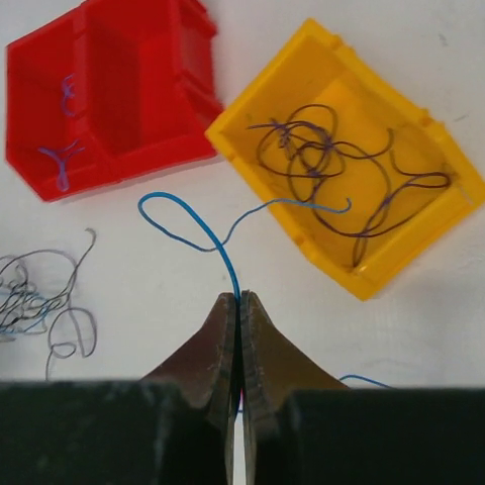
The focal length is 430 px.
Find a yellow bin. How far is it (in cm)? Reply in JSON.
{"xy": [420, 248], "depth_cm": 31.5}
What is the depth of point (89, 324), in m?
0.501
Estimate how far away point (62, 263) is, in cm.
53.1
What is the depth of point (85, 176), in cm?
47.1
